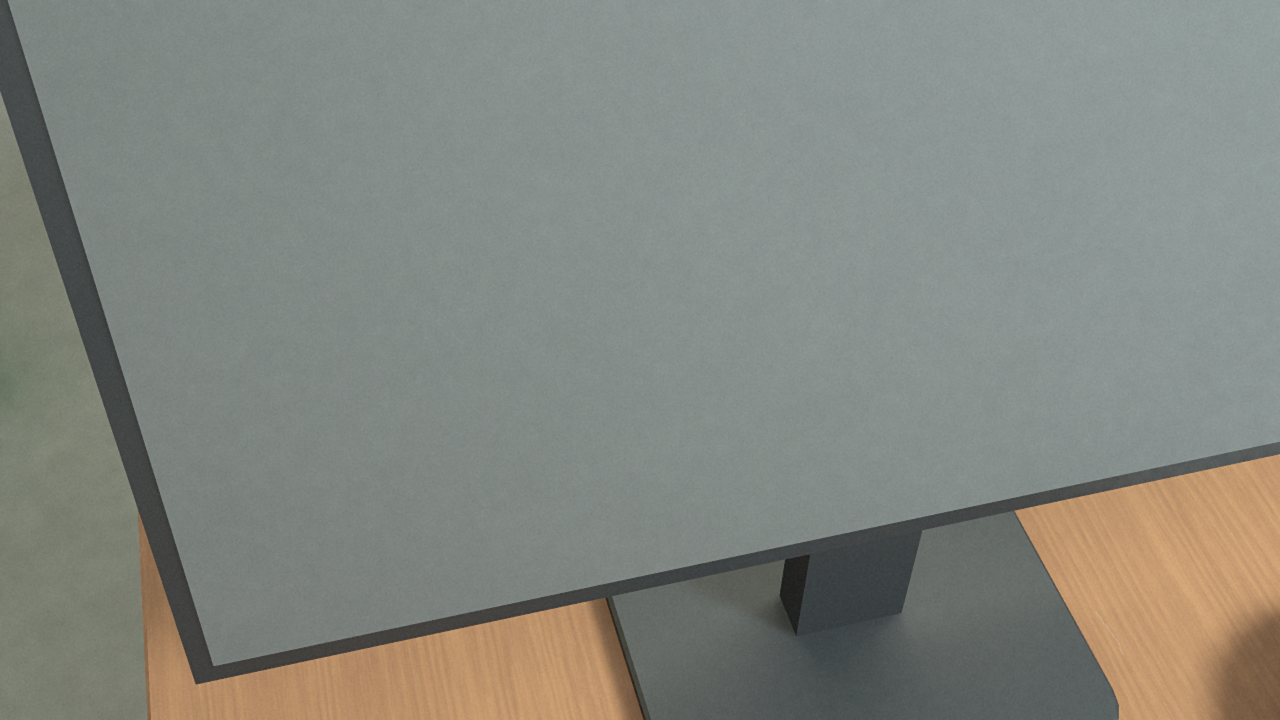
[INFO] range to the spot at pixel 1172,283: 62.9 centimeters
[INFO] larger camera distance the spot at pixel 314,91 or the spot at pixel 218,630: the spot at pixel 218,630
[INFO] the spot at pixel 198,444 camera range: 54.6 centimeters
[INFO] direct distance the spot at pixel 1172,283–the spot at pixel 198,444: 38.0 centimeters
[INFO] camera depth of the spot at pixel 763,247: 55.2 centimeters
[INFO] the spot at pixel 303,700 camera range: 74.4 centimeters
